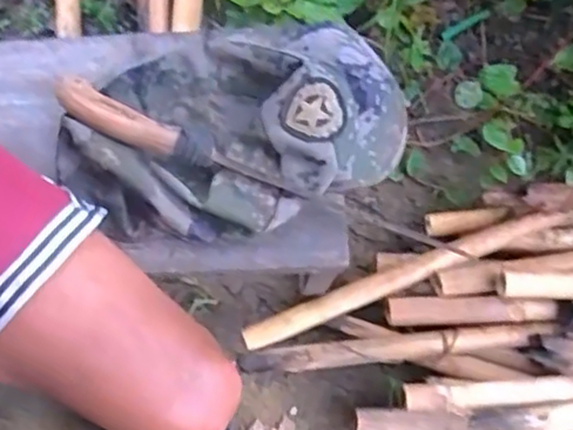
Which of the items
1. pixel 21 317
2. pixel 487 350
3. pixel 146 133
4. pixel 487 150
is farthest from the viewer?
pixel 487 150

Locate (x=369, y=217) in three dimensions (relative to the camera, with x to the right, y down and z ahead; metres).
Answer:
(0.112, 0.004, 0.979)

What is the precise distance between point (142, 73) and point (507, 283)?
508 millimetres

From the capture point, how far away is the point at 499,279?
2.813ft

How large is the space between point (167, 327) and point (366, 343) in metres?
0.403

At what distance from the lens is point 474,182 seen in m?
0.983

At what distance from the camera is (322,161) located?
545mm

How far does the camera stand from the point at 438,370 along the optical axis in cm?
88.4

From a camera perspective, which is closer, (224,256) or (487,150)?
(224,256)

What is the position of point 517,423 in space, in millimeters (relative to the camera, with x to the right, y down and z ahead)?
(256, 231, 804)

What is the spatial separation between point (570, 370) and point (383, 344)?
222 mm

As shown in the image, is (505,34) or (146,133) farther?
(505,34)

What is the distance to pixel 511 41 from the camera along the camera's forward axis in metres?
1.057

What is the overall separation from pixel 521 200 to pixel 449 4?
337 millimetres

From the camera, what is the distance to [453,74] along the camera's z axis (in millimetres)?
1023

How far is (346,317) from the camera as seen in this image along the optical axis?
888 mm

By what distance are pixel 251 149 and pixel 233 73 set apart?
0.213 ft

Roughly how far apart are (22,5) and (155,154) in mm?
670

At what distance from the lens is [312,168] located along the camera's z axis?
548 millimetres

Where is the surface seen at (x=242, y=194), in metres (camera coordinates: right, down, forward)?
(-0.034, -0.016, 0.550)

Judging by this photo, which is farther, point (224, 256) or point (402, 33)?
point (402, 33)

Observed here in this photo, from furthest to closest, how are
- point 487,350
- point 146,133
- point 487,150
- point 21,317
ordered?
point 487,150, point 487,350, point 146,133, point 21,317

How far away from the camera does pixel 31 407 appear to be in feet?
3.095
